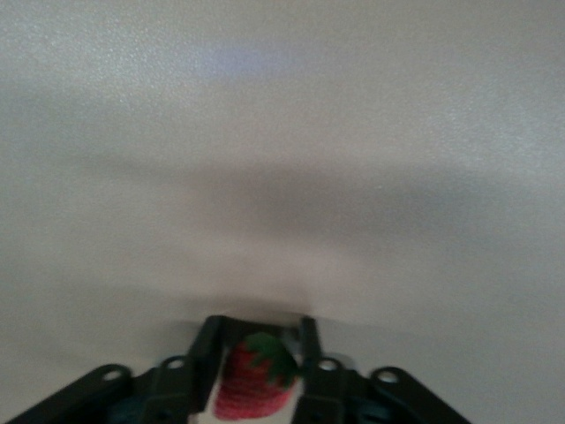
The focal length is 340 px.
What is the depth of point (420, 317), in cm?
15.3
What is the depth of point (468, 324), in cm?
15.4
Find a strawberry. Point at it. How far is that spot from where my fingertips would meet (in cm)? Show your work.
Where the fingertips would meet: at (262, 337), depth ≈ 16.4 cm
Strawberry: at (259, 374), depth ≈ 13.2 cm
Forward = object depth − fingertip depth = 13.2 − 16.4 = -3.2 cm
Right of the fingertips ≈ 0.1 cm
Down from the fingertips ≈ 0.3 cm
Distance = √(forward² + right² + down²) = √((-3.2)² + 0.1² + 0.3²) = 3.2 cm
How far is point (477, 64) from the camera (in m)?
0.127
